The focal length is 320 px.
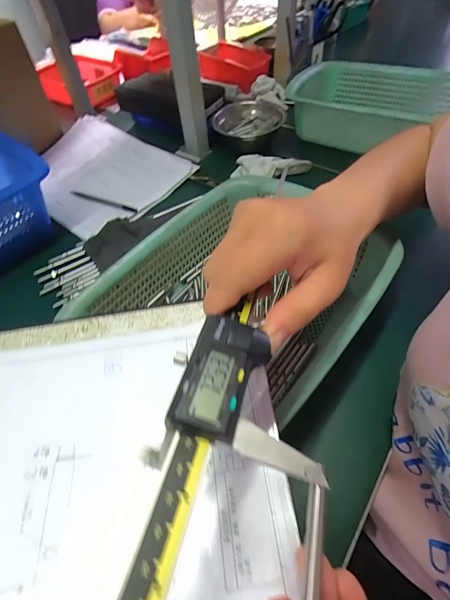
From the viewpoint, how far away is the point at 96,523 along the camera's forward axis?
0.577 ft

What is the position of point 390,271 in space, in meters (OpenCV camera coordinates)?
(0.145, -0.025, 0.283)

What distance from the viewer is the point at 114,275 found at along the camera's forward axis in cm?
32.4

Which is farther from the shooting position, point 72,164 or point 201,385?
point 72,164

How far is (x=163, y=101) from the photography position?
532 mm

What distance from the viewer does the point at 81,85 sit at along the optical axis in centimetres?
61.6

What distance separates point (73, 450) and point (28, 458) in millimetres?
28

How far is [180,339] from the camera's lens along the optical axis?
0.246 meters

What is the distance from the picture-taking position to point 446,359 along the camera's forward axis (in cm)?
20.4

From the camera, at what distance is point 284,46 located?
1.859 ft

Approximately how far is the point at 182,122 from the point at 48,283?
324mm

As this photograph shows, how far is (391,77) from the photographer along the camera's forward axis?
0.564 meters

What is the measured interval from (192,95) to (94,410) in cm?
46.0

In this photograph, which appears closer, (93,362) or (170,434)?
(170,434)

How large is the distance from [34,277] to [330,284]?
398 millimetres

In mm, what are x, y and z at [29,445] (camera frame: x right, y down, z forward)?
(-126, 93, 206)

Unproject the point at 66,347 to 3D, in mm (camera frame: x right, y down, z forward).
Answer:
(-121, 36, 245)

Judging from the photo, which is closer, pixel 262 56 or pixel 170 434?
pixel 170 434

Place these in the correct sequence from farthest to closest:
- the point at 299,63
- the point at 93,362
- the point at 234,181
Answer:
the point at 299,63 → the point at 234,181 → the point at 93,362

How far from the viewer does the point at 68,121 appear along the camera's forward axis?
0.701m

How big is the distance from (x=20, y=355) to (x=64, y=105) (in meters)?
0.668

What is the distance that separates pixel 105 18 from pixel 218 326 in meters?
1.210

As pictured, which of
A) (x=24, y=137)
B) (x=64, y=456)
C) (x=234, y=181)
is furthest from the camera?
(x=24, y=137)
